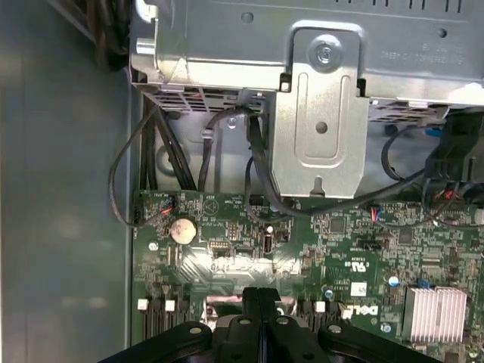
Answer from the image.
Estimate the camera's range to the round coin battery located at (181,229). roughly 0.234 m
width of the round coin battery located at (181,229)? roughly 0.021 m
